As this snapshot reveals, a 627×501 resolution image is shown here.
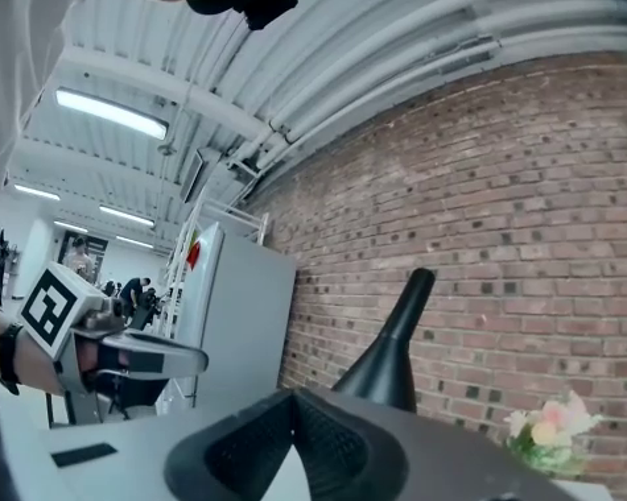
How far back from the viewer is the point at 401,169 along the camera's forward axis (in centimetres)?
99.5

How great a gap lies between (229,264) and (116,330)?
31.56 inches

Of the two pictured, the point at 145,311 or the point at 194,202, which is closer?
the point at 145,311

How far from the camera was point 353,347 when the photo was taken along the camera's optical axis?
2.768 ft

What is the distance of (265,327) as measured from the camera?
3.316ft

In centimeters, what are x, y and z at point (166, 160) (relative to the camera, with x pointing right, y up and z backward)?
(-189.7, 127.9, -220.9)

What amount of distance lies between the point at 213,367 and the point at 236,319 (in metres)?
0.261

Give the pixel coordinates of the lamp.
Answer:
(388, 339)

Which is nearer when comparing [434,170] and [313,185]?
[434,170]

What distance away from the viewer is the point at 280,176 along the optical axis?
2.022 m

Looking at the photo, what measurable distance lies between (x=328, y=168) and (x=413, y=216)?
0.820 metres

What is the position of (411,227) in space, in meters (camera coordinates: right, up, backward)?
(0.432, 0.110, -0.858)

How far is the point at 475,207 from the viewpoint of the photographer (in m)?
0.682

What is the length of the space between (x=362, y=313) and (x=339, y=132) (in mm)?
1362

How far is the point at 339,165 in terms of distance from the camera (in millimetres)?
1378

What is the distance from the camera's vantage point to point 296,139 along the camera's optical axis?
1.516 metres

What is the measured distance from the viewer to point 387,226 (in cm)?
95.0

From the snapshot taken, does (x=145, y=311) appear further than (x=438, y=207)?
Yes
